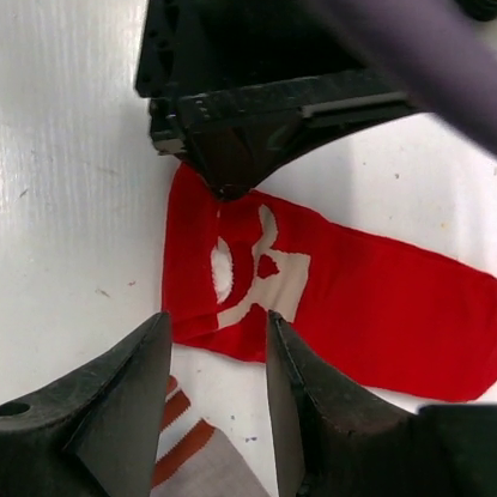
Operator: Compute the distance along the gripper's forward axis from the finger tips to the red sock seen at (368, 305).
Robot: Around 67mm.
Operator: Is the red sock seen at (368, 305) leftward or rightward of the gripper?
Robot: Right.
